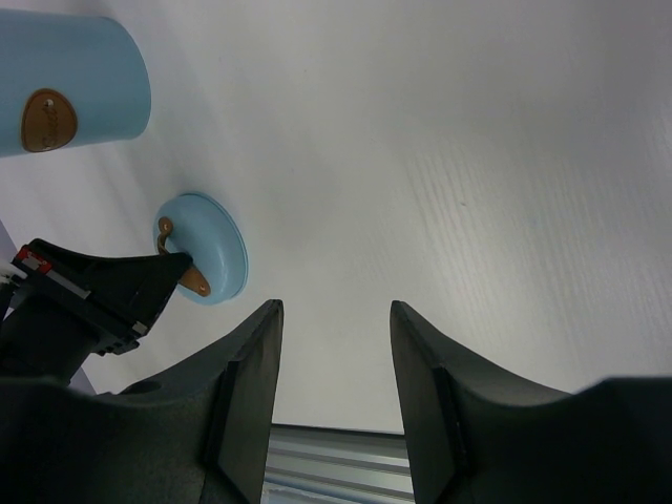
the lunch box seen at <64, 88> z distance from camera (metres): 0.303
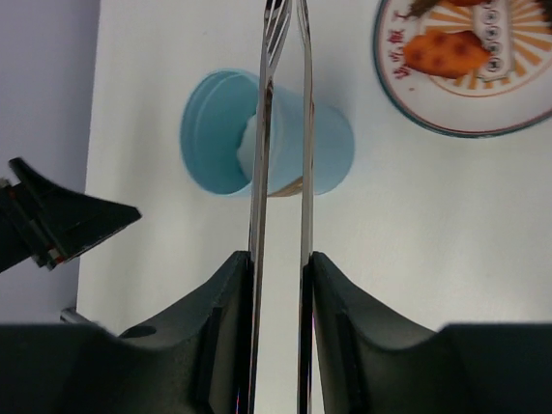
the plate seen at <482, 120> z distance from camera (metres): 0.328
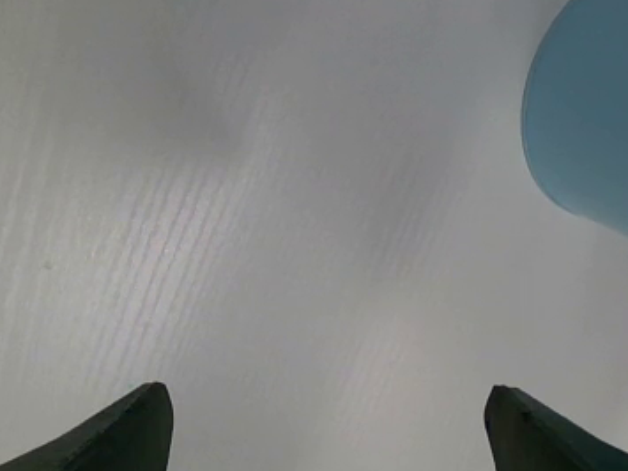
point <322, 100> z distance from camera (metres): 0.253
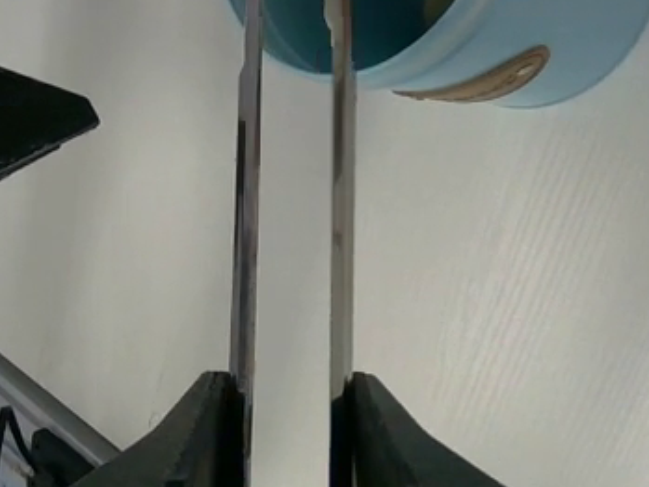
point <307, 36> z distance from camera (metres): 0.252
